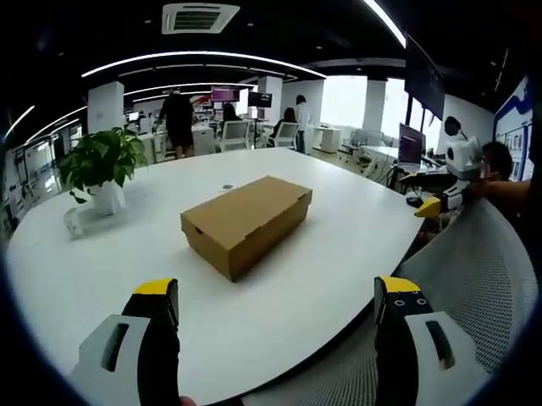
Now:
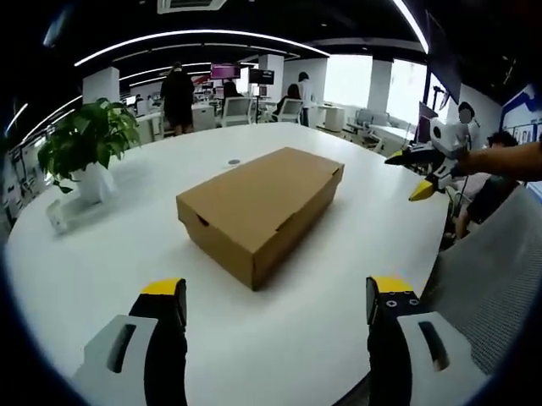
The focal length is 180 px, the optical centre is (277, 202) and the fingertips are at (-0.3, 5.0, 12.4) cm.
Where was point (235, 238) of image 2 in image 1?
[218, 241]
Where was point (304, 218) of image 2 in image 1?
[274, 230]
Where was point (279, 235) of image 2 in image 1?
[250, 240]
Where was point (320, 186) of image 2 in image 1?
[286, 207]
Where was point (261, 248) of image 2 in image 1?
[235, 247]
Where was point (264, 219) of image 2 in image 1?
[240, 230]
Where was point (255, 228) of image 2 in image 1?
[233, 235]
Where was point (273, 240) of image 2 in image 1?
[244, 243]
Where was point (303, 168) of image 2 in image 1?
[276, 194]
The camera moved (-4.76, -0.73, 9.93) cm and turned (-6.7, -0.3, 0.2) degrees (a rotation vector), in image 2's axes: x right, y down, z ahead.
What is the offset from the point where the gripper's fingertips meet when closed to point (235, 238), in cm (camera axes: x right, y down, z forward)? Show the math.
In image 1: (218, 241)
Lens distortion: small
Corrected for the turn = (218, 241) rotated by (6.7, 0.3, -0.2) degrees = (220, 220)
Disparity in y = 220 - 238 = -18 px
Pixels from centre = 220 - 202 = 18 px
Depth = (focal length · move down - pixels from centre · move ahead) / disparity = (180 · (-0.73) - 18 · 9.93) / (-18) = (-131.4 - 178.74) / (-18) = -310.14 / (-18) = 17.2 cm
Right of the camera ≈ -4.2 cm
Down from the camera ≈ 3.7 cm
From the fingertips = (right, down, depth) - fingertips = (-4.2, 3.7, 17.2) - (-0.3, 5.0, 12.4) = (-3.9, -1.3, 4.8) cm
Would the fingertips close on that exact spot? no
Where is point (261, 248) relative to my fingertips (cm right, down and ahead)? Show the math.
In image 1: (235, 247)
Lens distortion: too large to triangulate
Estimated depth ≈ 17.6 cm
Right of the camera = (x - centre x) · depth / focal length = (261 - 277) · 17.6 / 180 = -1.6 cm
Down from the camera = (y - centre y) · depth / focal length = (248 - 202) · 17.6 / 180 = 4.5 cm
From the fingertips = (right, down, depth) - fingertips = (-1.6, 4.5, 17.6) - (-0.3, 5.0, 12.4) = (-1.3, -0.5, 5.2) cm
Would the fingertips close on that exact spot? no
